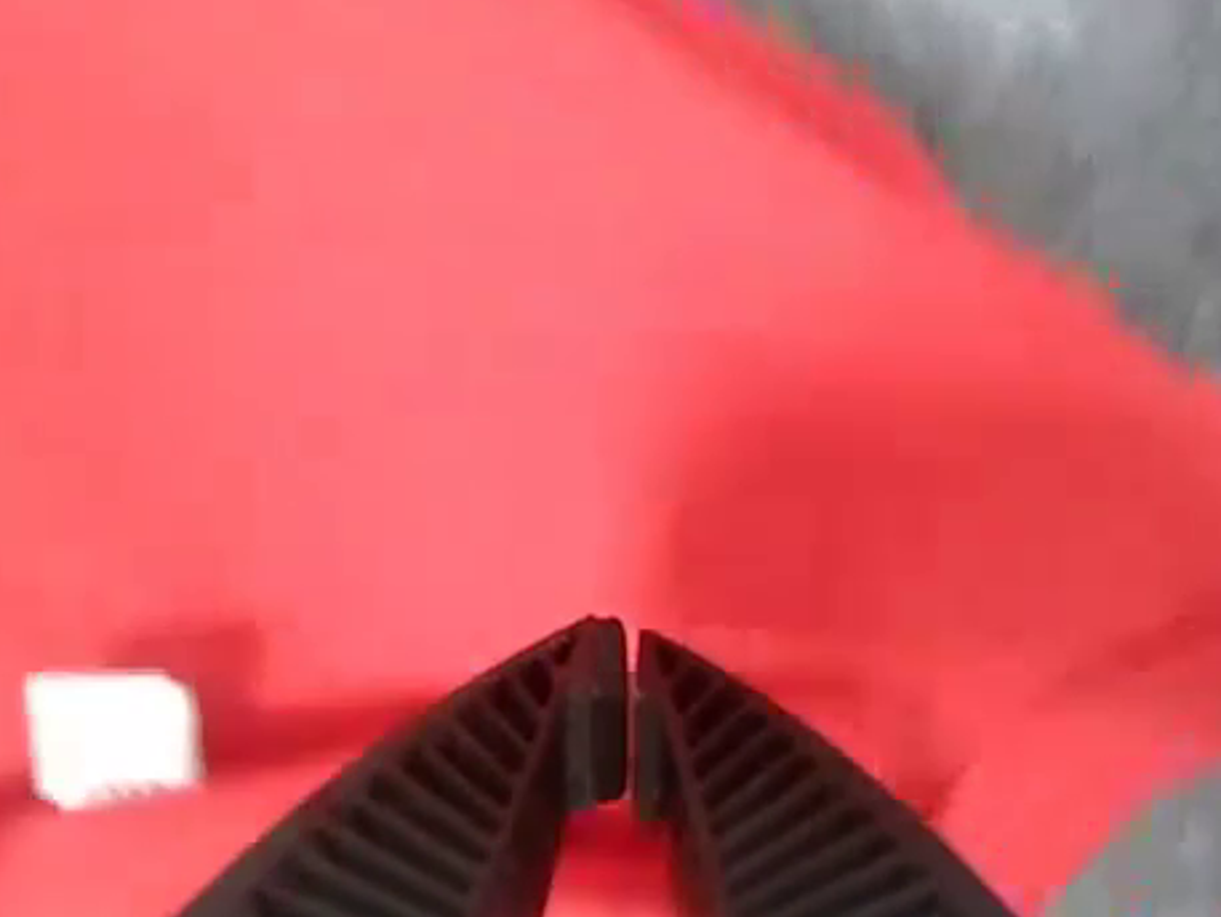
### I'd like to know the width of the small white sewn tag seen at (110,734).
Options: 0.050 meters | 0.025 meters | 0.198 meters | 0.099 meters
0.025 meters

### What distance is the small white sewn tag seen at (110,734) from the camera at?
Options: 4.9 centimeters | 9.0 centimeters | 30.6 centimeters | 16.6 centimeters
16.6 centimeters

